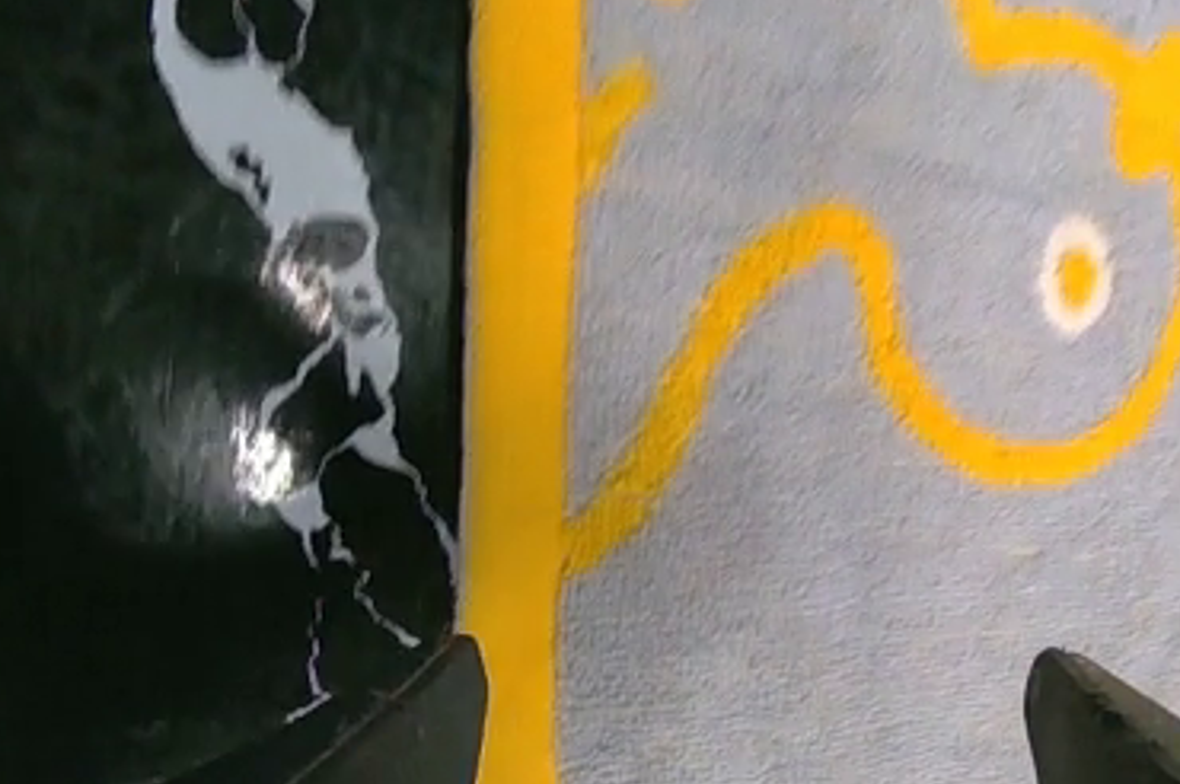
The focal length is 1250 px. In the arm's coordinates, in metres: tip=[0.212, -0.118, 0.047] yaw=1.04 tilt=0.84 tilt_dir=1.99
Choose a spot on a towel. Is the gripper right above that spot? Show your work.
Towel: pixel (1152, 202)
Where the gripper would land: (609, 597)
Gap right in the picture ~ 0.108 m
Gap up in the picture ~ 0.060 m
Picture right, in the arm's axes = (cos(yaw), sin(yaw)) = (cos(1.04), sin(1.04)) = (0.506, 0.862)
Picture up, in the arm's axes = (-sin(yaw), cos(yaw)) = (-0.862, 0.506)
Move = gap right * picture right + gap up * picture up = 0.108 * (0.506, 0.862) + 0.060 * (-0.862, 0.506) = (0.003, 0.123) m
Target = tip + move = (0.212, -0.118) + (0.003, 0.123) = (0.215, 0.005) m
Distance to move = sqrt(0.003**2 + 0.123**2) = 0.123 m
Lined up (within 0.02 m)? 0.123 >= 0.02, so no
